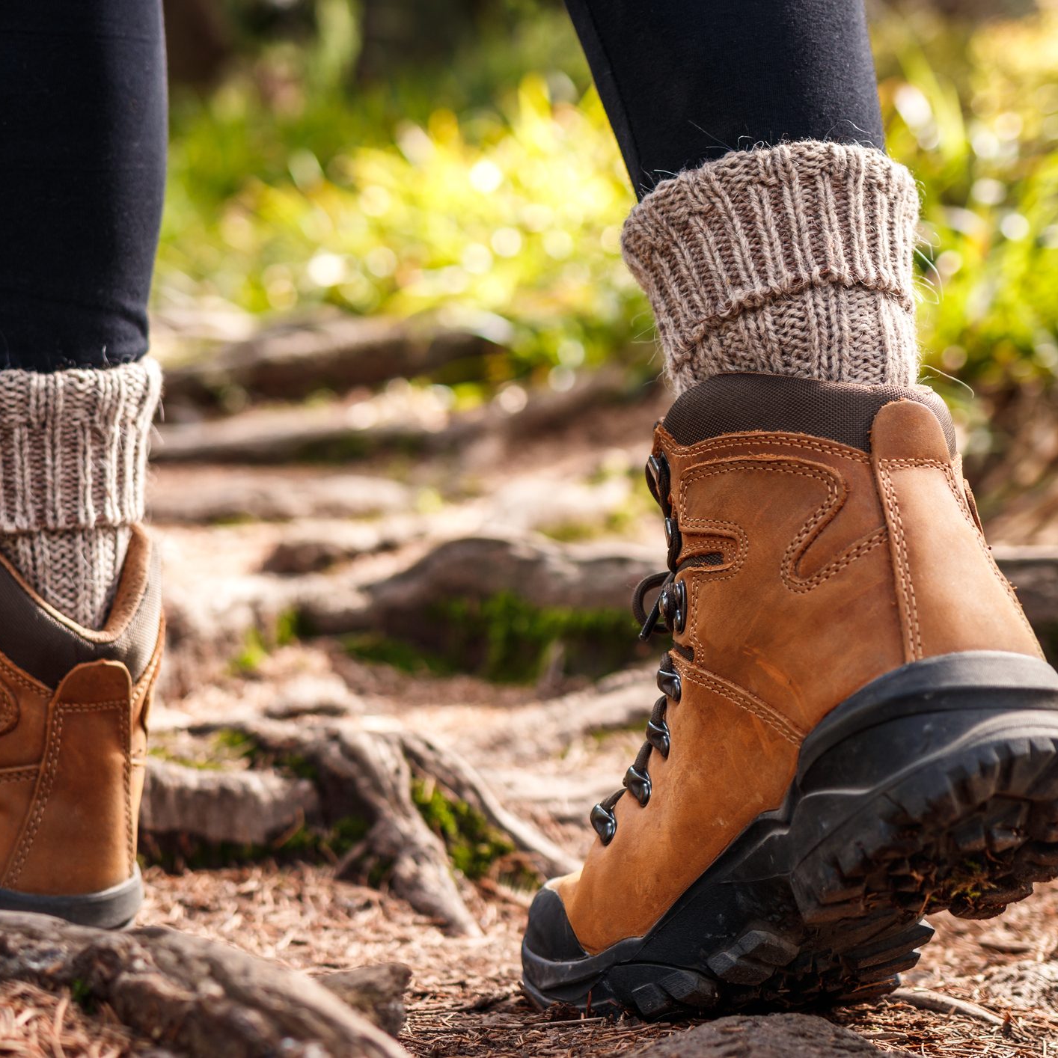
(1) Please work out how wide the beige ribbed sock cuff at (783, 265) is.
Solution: About 10.2 centimetres
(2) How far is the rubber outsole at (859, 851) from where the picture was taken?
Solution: About 48.1 centimetres
